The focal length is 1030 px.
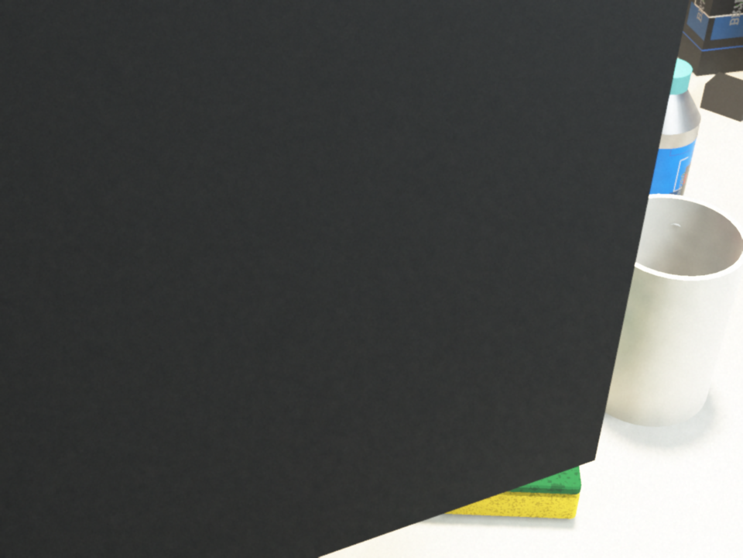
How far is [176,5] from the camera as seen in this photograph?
0.268 meters

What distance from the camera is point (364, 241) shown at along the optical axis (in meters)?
0.343

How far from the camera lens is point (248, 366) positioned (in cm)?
35.6

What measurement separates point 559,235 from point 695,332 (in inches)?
8.57

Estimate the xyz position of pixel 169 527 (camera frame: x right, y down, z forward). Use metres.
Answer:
(-0.076, 0.094, 0.390)

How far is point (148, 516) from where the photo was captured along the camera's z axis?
15.03 inches

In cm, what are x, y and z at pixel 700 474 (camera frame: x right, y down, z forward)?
(18.5, 11.0, 58.1)

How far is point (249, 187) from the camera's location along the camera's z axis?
1.023 ft

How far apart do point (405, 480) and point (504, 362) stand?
2.66 inches

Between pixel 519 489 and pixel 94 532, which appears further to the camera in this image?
pixel 519 489

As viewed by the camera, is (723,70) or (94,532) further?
(723,70)

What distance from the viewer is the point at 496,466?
0.452 m

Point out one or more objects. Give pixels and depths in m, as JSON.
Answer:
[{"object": "mug", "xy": [676, 311], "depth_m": 0.552}]

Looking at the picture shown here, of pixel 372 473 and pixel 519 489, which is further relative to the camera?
pixel 519 489

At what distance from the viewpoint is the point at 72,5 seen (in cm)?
25.8

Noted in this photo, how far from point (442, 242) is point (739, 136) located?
0.583 meters

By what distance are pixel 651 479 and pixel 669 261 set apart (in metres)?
0.132

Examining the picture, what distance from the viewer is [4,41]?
0.256 meters
